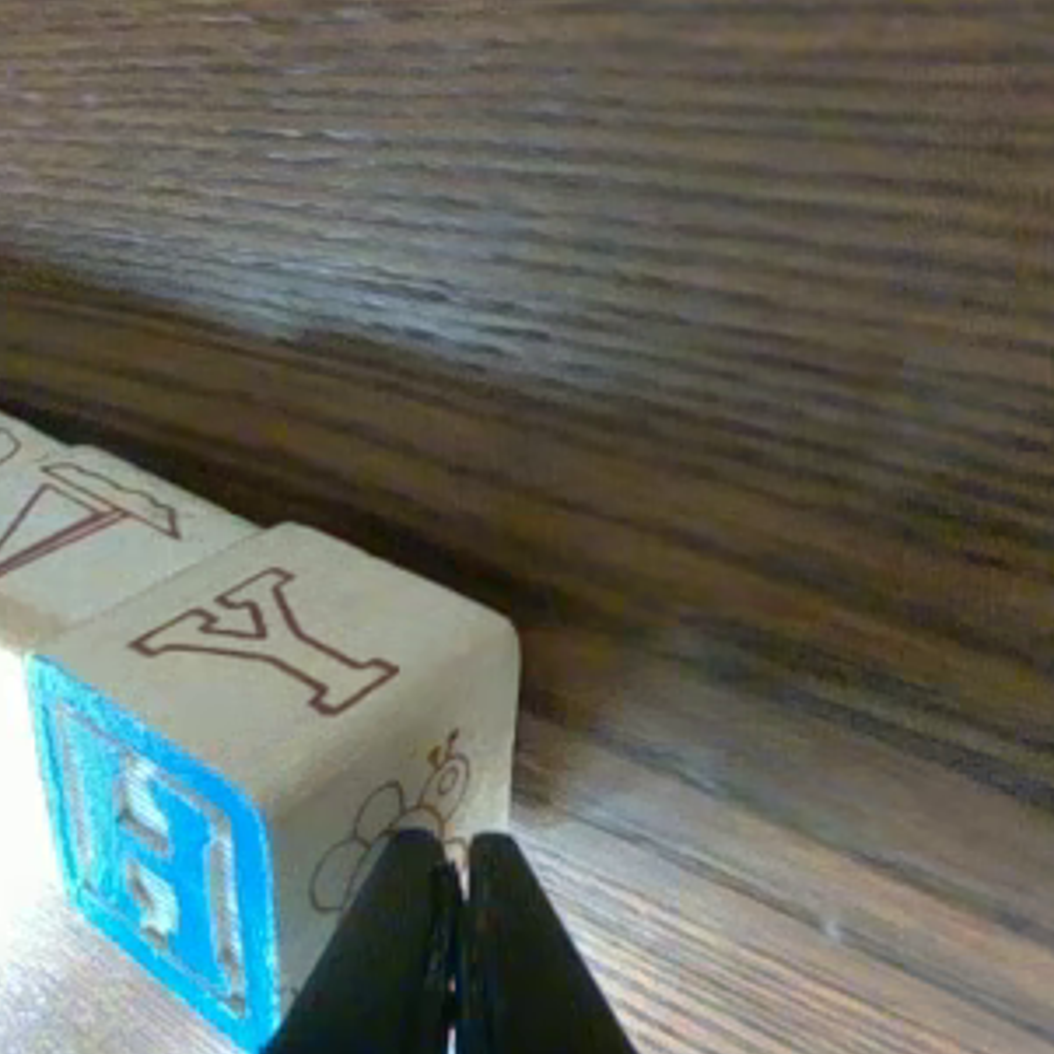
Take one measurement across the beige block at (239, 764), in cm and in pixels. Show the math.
Real size ≈ 4.4 cm
Edge pixels: (80, 908), (437, 587)
Apparent size = sqrt((437 - 80)^2 + (908 - 587)^2) = 480 px
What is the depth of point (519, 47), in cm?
9.0
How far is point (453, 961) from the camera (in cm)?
8.0
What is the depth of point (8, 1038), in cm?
21.9
